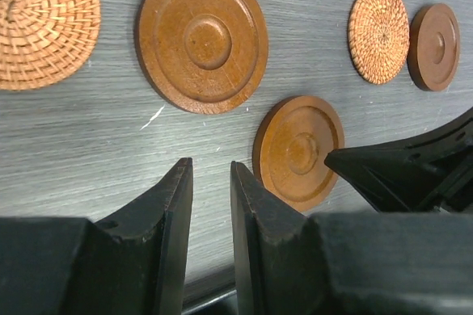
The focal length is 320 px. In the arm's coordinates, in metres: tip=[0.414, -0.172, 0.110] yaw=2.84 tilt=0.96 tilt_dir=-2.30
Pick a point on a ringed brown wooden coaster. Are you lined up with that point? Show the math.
Ringed brown wooden coaster: pixel (202, 35)
Going straight down, the gripper lands at: (146, 149)
Error right in the picture ≈ 0.039 m
Error up in the picture ≈ 0.083 m
Picture right, in the arm's axes = (cos(yaw), sin(yaw)) = (cos(2.84), sin(2.84)) = (-0.955, 0.297)
Picture up, in the arm's axes = (-sin(yaw), cos(yaw)) = (-0.297, -0.955)
Move = error right × picture right + error up × picture up = 0.039 × (-0.955, 0.297) + 0.083 × (-0.297, -0.955) = (-0.062, -0.068) m
Target = tip + move = (0.414, -0.172) + (-0.062, -0.068) = (0.352, -0.240) m
Distance to move = √((-0.062)² + (-0.068)²) = 0.092 m
Lined up (within 0.02 m)? 0.092 ≥ 0.02, so no
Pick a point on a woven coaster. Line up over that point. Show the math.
Woven coaster: pixel (378, 21)
Going straight down, the gripper lands at: (146, 149)
Error right in the picture ≈ 0.255 m
Error up in the picture ≈ 0.130 m
Picture right, in the arm's axes = (cos(yaw), sin(yaw)) = (cos(2.84), sin(2.84)) = (-0.955, 0.297)
Picture up, in the arm's axes = (-sin(yaw), cos(yaw)) = (-0.297, -0.955)
Move = error right × picture right + error up × picture up = 0.255 × (-0.955, 0.297) + 0.130 × (-0.297, -0.955) = (-0.282, -0.048) m
Target = tip + move = (0.414, -0.172) + (-0.282, -0.048) = (0.132, -0.220) m
Distance to move = √((-0.282)² + (-0.048)²) = 0.286 m
Lined up already (within 0.02 m)? 0.286 ≥ 0.02, so no
